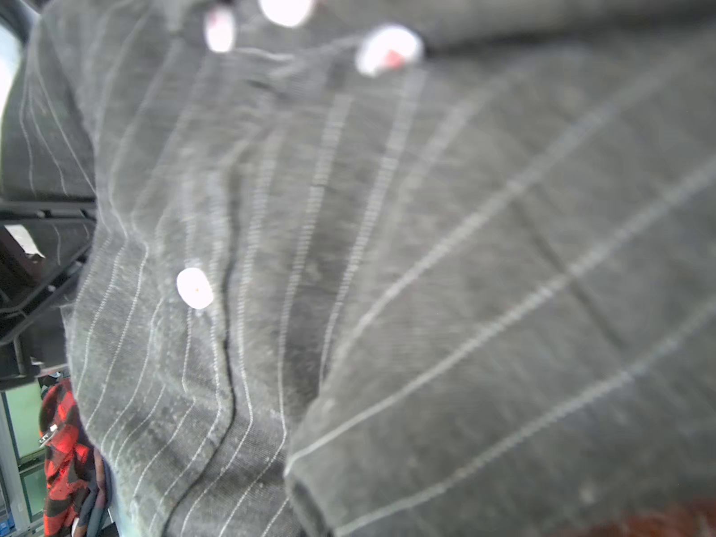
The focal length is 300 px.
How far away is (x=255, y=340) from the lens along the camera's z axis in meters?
0.087

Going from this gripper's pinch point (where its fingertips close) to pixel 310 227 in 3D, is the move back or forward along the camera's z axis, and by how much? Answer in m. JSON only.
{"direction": "back", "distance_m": 0.023}

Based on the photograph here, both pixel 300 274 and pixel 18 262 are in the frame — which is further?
pixel 18 262

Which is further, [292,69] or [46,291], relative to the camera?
[46,291]

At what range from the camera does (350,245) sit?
6.8 cm

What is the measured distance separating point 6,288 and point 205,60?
0.140 meters

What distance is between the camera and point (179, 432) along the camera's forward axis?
114 millimetres

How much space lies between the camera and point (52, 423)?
0.537 meters

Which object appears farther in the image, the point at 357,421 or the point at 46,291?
the point at 46,291

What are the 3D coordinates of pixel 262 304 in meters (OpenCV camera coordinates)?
(-0.027, 0.009, 0.083)

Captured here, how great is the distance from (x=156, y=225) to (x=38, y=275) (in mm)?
101

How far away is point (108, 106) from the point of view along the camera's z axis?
0.315ft

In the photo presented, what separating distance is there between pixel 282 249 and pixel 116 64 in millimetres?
78

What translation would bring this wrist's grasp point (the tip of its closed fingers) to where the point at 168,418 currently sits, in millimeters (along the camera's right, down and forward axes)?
(-72, 4, 23)

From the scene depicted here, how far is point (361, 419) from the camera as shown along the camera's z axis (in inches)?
2.71

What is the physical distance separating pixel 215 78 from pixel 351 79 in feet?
0.135

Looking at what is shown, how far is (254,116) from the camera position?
2.89 inches

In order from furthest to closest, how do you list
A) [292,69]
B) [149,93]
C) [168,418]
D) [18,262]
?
1. [18,262]
2. [168,418]
3. [149,93]
4. [292,69]

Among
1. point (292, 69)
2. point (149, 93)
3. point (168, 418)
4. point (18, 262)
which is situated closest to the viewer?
point (292, 69)

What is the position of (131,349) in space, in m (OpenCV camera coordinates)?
(-0.094, 0.032, 0.124)

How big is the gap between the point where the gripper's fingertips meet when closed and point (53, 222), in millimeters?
151

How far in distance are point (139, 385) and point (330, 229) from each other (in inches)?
4.49

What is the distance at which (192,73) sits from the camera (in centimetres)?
8.1

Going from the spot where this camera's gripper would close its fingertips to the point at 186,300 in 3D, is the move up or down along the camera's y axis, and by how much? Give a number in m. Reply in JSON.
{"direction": "up", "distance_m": 0.041}

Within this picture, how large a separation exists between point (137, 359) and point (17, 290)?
7.0 centimetres

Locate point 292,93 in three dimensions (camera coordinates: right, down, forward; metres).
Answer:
(-0.015, -0.037, 0.067)

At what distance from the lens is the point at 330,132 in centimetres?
6.4
